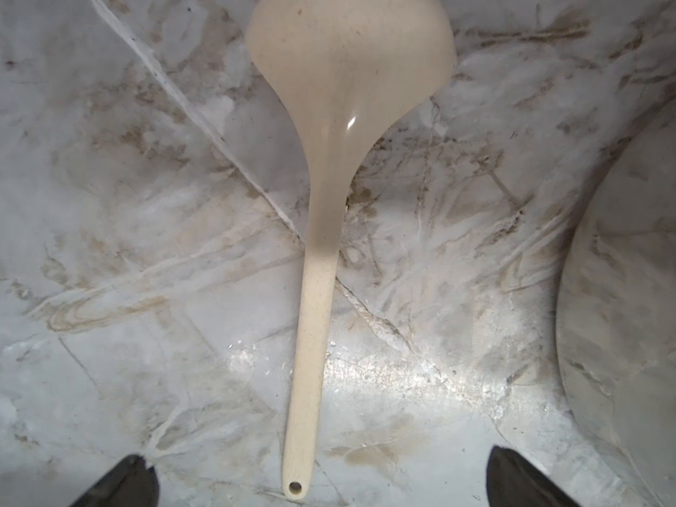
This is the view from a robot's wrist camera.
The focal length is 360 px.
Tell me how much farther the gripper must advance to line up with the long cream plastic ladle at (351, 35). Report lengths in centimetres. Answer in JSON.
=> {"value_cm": 8.6}
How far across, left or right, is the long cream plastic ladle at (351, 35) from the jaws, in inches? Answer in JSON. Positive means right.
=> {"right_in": 0.4}
